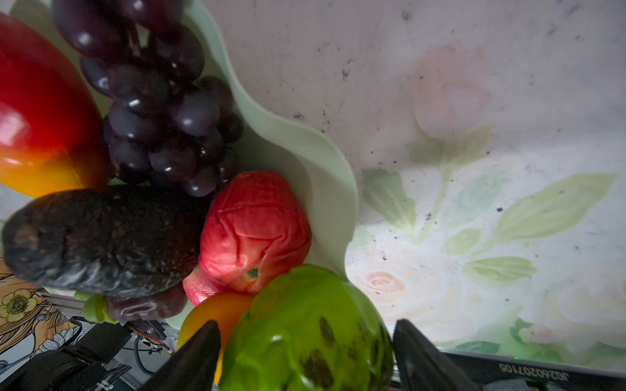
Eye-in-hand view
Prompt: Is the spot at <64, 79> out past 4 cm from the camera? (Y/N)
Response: Y

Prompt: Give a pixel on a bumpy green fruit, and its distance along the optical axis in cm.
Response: <297, 305>, 8.1 cm

